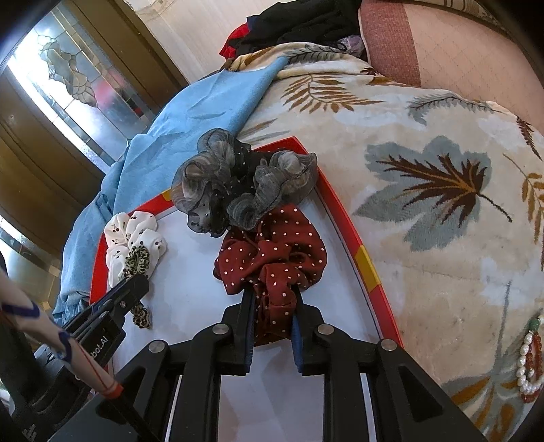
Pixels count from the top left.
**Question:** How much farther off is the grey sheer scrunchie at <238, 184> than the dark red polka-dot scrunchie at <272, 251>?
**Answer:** By about 22 millimeters.

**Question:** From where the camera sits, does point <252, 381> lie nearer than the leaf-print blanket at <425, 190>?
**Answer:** yes

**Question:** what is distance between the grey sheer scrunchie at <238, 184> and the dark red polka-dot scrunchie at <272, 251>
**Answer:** Estimated: 51 millimeters.

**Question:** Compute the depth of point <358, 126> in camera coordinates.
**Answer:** About 199 millimeters from the camera.

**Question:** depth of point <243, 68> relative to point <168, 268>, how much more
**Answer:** Estimated 227 millimeters.

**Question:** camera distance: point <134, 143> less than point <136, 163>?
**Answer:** no

